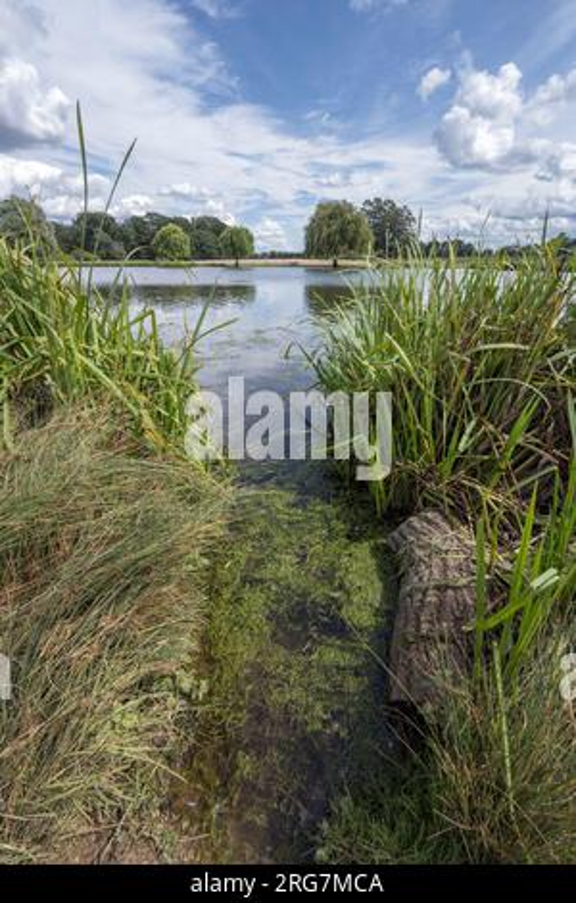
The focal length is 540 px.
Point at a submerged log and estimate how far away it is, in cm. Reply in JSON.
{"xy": [431, 608], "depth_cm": 207.1}
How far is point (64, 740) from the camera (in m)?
1.678
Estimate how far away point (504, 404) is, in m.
2.685
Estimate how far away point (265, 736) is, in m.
1.916
